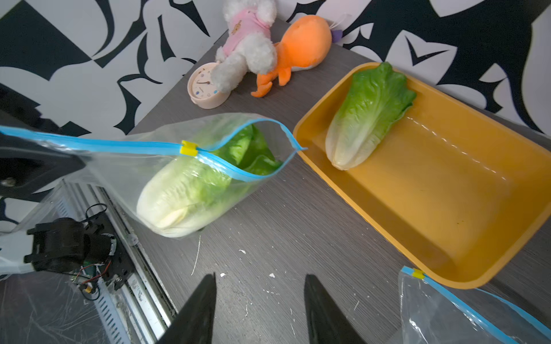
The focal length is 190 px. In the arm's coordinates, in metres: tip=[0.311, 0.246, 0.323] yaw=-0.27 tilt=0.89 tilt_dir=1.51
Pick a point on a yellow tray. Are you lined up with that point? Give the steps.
Yellow tray: at (450, 188)
Going straight down, the gripper lands at: (305, 267)
Error right in the picture ≈ 0.263 m
Error up in the picture ≈ 0.125 m
Picture right, in the arm's axes = (cos(yaw), sin(yaw)) = (cos(-0.27), sin(-0.27)) = (0.964, -0.267)
Picture up, in the arm's axes = (-sin(yaw), cos(yaw)) = (0.267, 0.964)
Move = error right × picture right + error up × picture up = 0.263 × (0.964, -0.267) + 0.125 × (0.267, 0.964) = (0.287, 0.050) m
Target = tip + move = (0.311, 0.246) + (0.287, 0.050) = (0.598, 0.296) m
Distance to move = √(0.287² + 0.050²) = 0.291 m
Lined up (within 0.02 m)? 0.291 ≥ 0.02, so no
